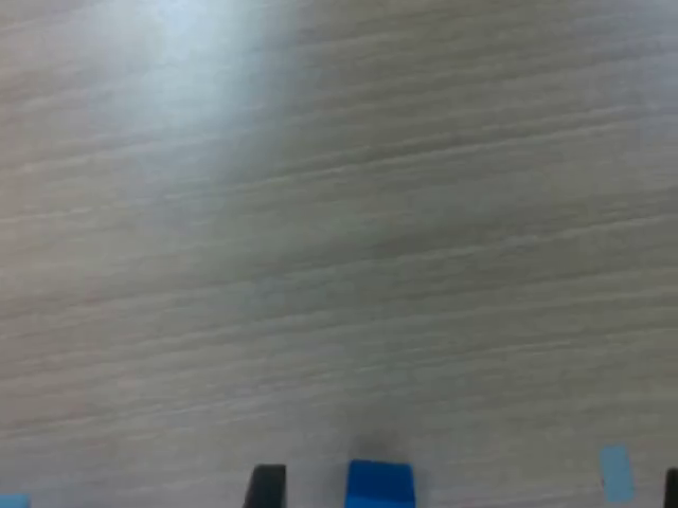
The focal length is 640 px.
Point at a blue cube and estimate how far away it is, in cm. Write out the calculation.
Position in the image: (377, 484)
Edge pixels: (348, 484), (413, 484)
Size in pixels = 413 - 348 = 65 px
Actual size ≈ 2.5 cm
Distance = focal length · actual size / size in pixels = 640 · 2.5 / 65 = 24.6 cm
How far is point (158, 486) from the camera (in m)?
0.27
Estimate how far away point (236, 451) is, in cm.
26.1
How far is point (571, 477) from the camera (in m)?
0.26
